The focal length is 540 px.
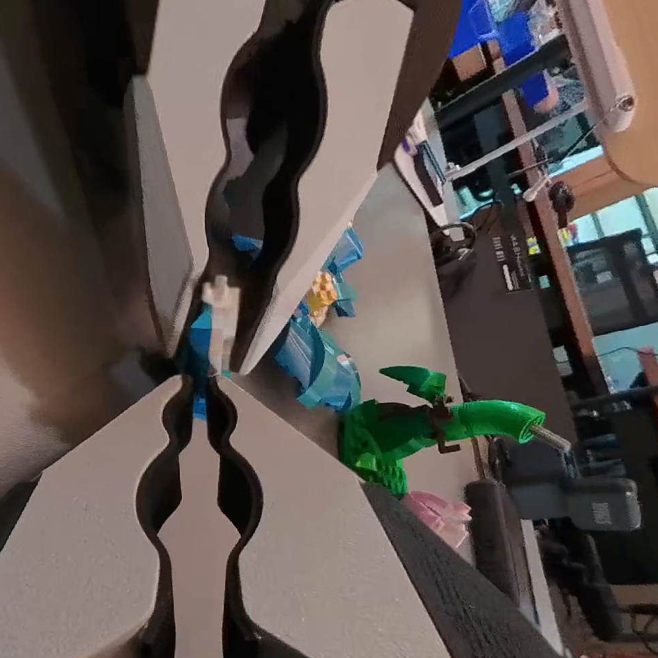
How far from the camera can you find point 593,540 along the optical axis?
2.34 m

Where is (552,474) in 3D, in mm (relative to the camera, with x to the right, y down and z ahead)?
(178, 127, 491)

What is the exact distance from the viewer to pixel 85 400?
0.428 ft

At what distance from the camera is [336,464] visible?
10.1 centimetres

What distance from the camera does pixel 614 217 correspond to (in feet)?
15.67

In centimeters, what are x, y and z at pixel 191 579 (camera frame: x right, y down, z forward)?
(-3.8, 7.1, 14.1)

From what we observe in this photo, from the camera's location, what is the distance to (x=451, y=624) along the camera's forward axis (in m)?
0.07

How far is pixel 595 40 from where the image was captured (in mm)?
565

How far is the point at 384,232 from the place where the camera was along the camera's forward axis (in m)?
0.45

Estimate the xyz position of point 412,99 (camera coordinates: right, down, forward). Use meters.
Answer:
(0.019, -0.058, 0.167)

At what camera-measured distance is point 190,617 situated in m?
0.13

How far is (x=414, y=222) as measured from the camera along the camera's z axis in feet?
1.82
